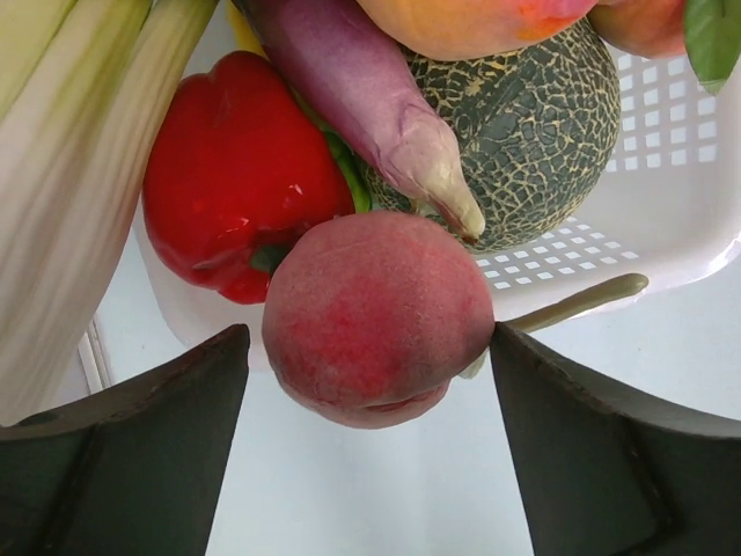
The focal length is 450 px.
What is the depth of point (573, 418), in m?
0.089
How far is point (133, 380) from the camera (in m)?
0.098
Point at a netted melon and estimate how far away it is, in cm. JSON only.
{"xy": [527, 127], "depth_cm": 15.9}
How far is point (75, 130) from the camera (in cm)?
13.1
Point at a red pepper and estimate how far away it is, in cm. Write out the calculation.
Position in the image: (237, 174)
Edge pixels: (156, 251), (306, 116)
Span in the image = √((306 − 156)² + (251 − 116)²) = 202 px
Real span ≈ 7.0 cm
Distance = focal length × real span ÷ span in the image = 450 × 7.0 ÷ 202 = 15.6 cm
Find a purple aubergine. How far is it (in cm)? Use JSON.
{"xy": [371, 104], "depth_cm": 14.4}
